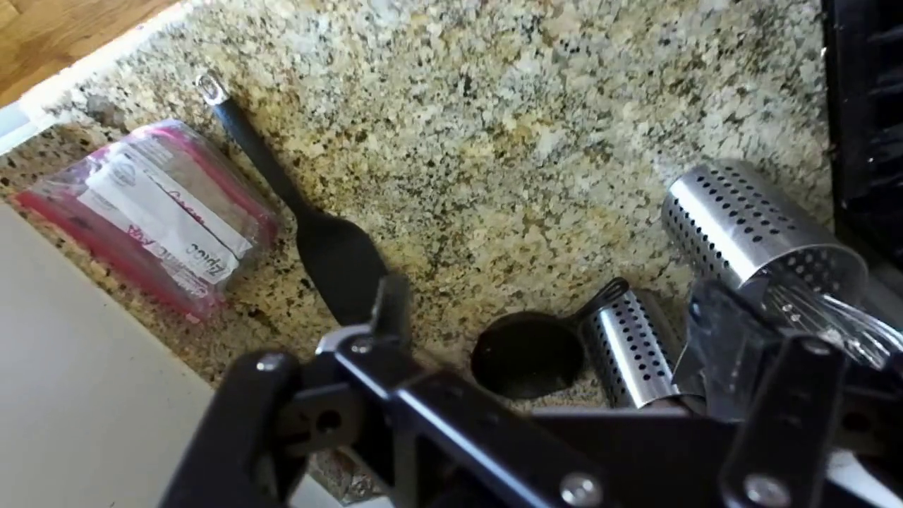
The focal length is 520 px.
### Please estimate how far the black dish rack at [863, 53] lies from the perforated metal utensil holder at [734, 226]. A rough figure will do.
Roughly 0.22 meters.

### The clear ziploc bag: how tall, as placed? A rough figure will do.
Roughly 0.10 meters.

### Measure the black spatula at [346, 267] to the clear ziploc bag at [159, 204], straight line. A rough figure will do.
Roughly 0.22 meters.

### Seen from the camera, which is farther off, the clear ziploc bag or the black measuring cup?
The black measuring cup.

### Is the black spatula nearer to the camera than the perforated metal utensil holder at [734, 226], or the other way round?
The perforated metal utensil holder.

